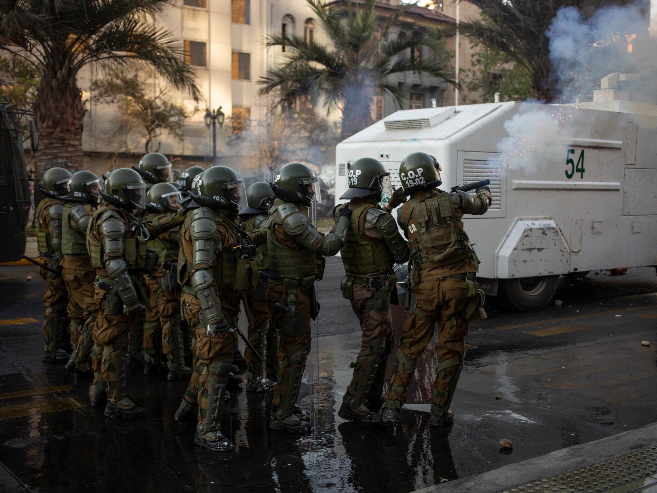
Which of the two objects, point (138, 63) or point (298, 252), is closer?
point (298, 252)

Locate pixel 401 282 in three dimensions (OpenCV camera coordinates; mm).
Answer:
(1029, 510, 9078)

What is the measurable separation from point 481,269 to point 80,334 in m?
5.05

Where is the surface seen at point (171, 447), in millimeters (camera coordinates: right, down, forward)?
(-1072, 1372, 4439)

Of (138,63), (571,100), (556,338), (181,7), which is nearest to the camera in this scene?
(556,338)

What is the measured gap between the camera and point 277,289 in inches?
187

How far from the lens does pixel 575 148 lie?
30.1ft

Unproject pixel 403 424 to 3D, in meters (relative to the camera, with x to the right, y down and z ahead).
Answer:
(0.57, 1.34, 4.86)

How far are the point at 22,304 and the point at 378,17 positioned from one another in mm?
15123

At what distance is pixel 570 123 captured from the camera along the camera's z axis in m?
8.99

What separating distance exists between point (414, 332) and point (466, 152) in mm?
4071

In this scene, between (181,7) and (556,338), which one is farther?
(181,7)

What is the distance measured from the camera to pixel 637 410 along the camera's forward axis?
5118mm

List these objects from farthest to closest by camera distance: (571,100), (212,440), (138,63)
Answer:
1. (138,63)
2. (571,100)
3. (212,440)

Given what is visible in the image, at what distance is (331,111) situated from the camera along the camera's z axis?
33.8 metres

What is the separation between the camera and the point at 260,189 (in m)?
6.15

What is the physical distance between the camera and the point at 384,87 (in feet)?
64.2

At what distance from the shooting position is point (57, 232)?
6654mm

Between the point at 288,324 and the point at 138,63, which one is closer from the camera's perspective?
the point at 288,324

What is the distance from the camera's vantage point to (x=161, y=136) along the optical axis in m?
32.1

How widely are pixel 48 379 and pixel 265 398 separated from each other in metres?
2.14

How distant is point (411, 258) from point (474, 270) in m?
0.52

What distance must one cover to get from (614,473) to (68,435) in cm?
366
